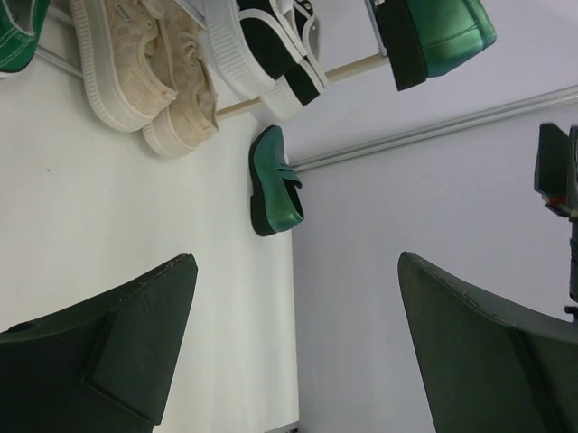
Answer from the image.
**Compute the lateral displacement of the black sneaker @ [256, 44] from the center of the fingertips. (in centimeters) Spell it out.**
Four centimetres left

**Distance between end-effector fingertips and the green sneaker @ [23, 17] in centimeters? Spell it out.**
Thirty-one centimetres

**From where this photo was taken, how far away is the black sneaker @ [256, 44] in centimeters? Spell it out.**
Thirty-four centimetres

